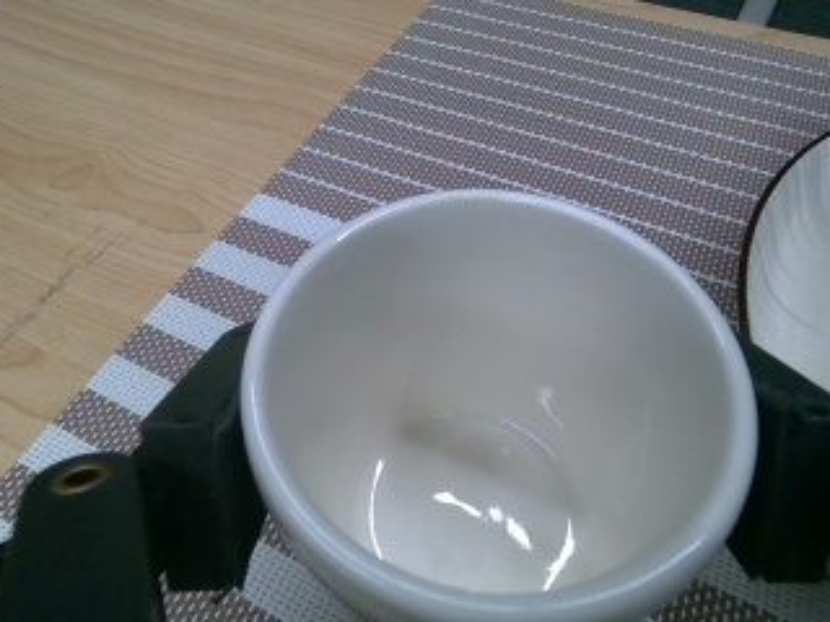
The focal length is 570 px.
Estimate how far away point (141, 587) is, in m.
0.048
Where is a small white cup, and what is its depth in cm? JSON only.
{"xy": [488, 400], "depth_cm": 11.4}
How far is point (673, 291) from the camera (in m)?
0.083
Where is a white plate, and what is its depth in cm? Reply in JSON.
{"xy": [813, 278], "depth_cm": 14.5}
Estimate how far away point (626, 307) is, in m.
0.090
